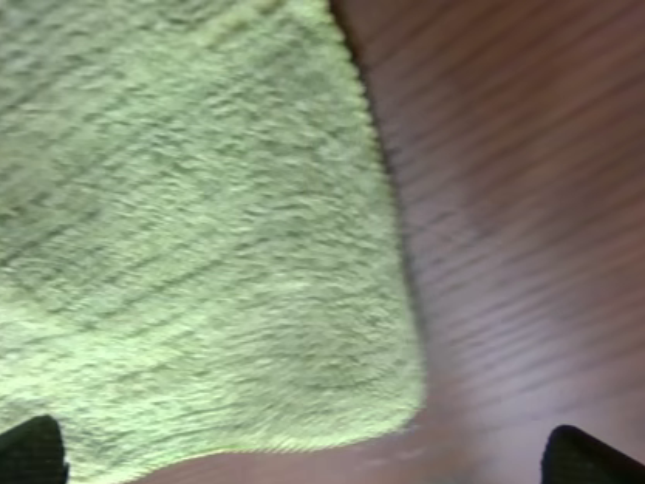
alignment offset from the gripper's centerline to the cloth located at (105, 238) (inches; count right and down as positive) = (-1.5, -1.4)
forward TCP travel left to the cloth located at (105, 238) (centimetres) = 2.4
